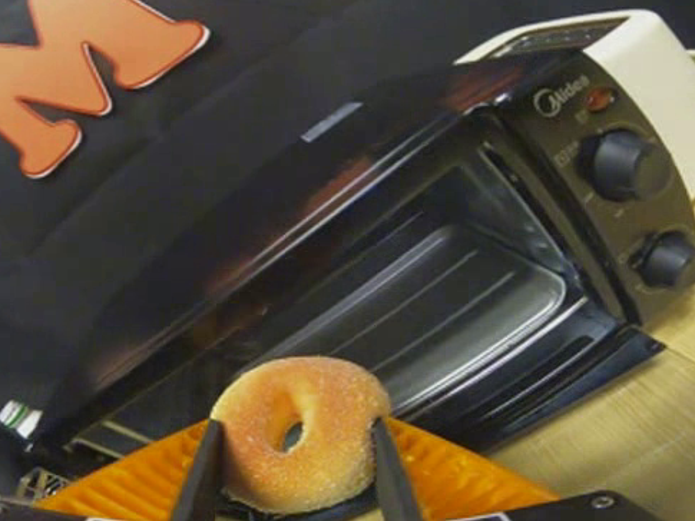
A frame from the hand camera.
1. how far the black toaster oven located at column 373, row 202 from the white toaster located at column 649, row 75
22.0 centimetres
2. How far does the spot at pixel column 685, row 172 lie from the point of view of this shot?
25.8 centimetres
3. When you look at this photo, can you tell me which of the two, the spot at pixel column 70, row 498 or the white toaster located at column 649, row 75, is positioned farther away from the camera that took it?
the white toaster located at column 649, row 75
4. Work out how far the black toaster oven located at column 373, row 202 is from the camera's viewpoint.
17.2 centimetres
5. What depth would a depth sensor at the camera report for the spot at pixel column 562, row 218?
17.4 centimetres
6. Tell me which of the spot at pixel column 629, row 455 and the spot at pixel column 636, row 191 sits nearer to the lens.
the spot at pixel column 636, row 191
7. distance from camera to the spot at pixel column 512, row 414?
22.6 centimetres
8. What's the z-distance of the spot at pixel column 55, row 116 from the camera?
57.2 centimetres
